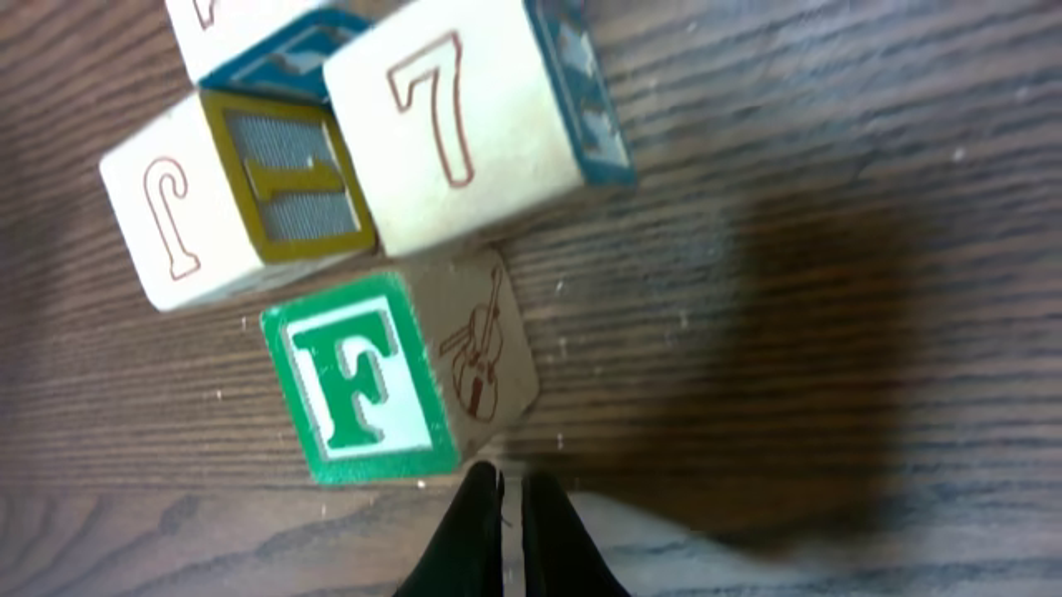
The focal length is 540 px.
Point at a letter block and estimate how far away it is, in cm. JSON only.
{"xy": [400, 349], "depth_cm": 7.6}
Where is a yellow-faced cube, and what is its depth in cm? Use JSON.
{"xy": [229, 181], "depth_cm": 8.4}
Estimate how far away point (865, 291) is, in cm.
7.8
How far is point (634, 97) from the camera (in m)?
0.087
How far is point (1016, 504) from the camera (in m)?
0.076
